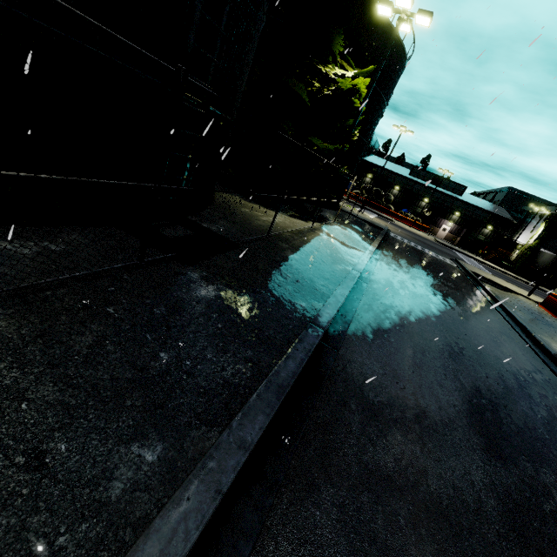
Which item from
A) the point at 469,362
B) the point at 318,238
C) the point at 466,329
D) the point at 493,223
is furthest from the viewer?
the point at 493,223

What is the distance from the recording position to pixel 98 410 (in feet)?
9.26

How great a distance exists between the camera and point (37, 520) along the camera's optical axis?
2.07 meters

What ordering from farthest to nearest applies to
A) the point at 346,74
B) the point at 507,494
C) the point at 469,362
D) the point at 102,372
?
the point at 346,74 → the point at 469,362 → the point at 507,494 → the point at 102,372

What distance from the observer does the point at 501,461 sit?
14.4 ft

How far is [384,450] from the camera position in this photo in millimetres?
3672

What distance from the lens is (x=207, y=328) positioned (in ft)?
15.2

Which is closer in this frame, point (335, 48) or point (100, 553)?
point (100, 553)

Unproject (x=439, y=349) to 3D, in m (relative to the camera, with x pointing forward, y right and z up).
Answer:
(7.30, 4.23, -1.86)

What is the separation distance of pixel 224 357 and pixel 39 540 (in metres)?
2.54

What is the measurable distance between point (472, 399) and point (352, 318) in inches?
112

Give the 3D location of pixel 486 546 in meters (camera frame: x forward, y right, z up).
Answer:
(3.06, 2.29, -2.94)

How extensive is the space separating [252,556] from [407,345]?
5633mm

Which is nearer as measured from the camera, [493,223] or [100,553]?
[100,553]

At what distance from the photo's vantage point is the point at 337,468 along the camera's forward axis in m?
3.18

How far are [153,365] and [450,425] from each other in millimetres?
4818

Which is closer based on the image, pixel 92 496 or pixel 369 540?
pixel 92 496

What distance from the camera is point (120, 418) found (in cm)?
288

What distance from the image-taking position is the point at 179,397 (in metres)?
3.41

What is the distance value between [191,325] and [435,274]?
16.8 meters

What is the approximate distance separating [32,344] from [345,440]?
3.81 meters

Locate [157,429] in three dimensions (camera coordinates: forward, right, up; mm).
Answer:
(2986, -1302, -1619)

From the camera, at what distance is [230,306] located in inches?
206
